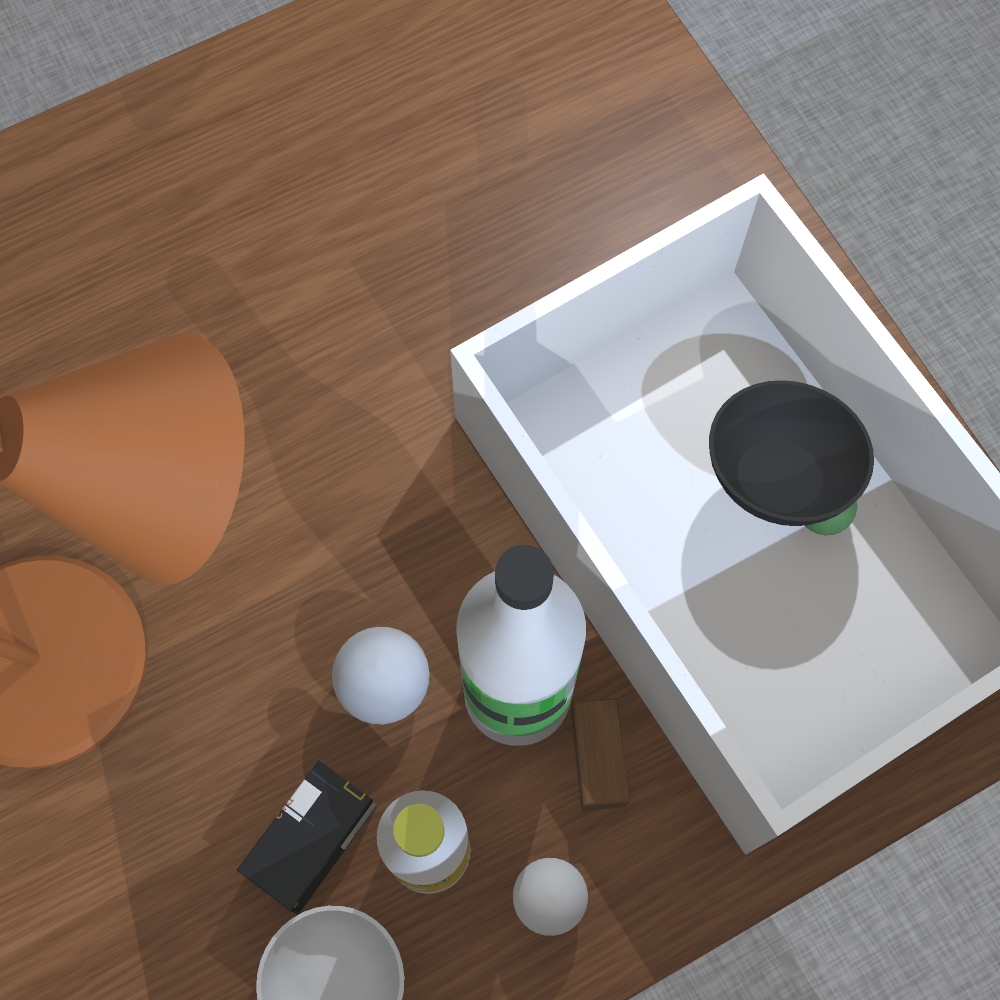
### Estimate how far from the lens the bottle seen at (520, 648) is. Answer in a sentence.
In this image, the depth of the bottle seen at (520, 648) is roughly 790 millimetres.

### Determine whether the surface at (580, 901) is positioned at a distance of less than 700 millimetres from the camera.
No.

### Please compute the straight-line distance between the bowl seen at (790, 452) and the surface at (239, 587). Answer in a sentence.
The actual distance between the bowl seen at (790, 452) and the surface at (239, 587) is close to 410 millimetres.

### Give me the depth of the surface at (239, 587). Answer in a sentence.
Along the camera's viewing axis, the surface at (239, 587) is 1035 millimetres out.

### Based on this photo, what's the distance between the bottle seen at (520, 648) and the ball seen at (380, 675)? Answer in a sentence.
Measured in 3D, the distance from the bottle seen at (520, 648) to the ball seen at (380, 675) is 184 millimetres.

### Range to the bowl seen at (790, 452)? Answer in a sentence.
The bowl seen at (790, 452) lies at roughly 1026 millimetres from the camera.

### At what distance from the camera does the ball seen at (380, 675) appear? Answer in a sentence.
From the viewpoint of this photo, the ball seen at (380, 675) is 946 millimetres away.

